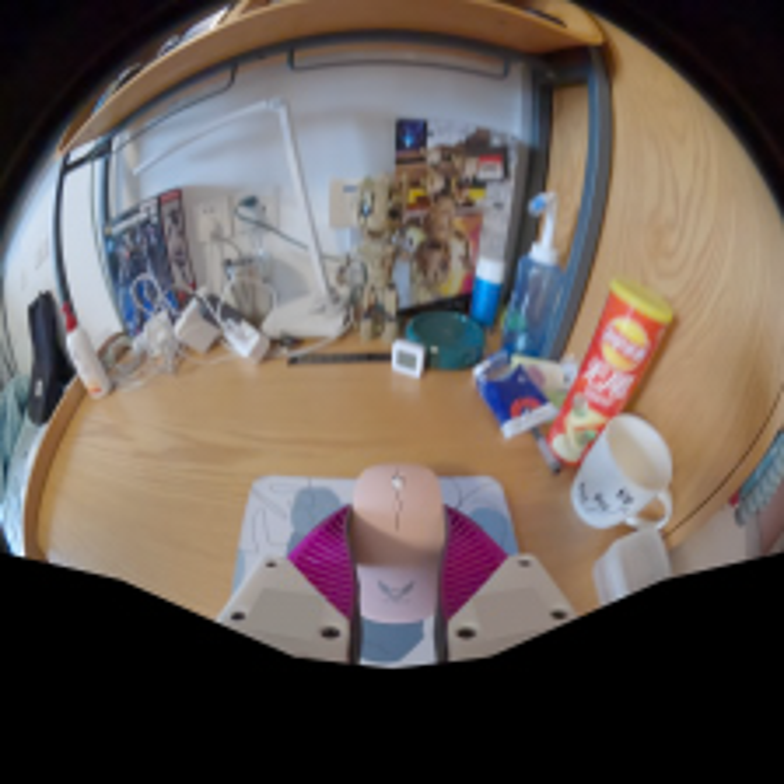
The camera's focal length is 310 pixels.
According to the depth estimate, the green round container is 46 centimetres from the camera.
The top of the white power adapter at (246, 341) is 6 centimetres above the table.
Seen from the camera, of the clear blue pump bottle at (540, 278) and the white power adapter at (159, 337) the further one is the white power adapter.
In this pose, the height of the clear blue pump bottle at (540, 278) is 26 centimetres.
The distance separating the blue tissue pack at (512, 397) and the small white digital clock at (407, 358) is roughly 15 centimetres.
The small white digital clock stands 4 centimetres high.
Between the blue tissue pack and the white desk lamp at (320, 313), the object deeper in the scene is the white desk lamp.
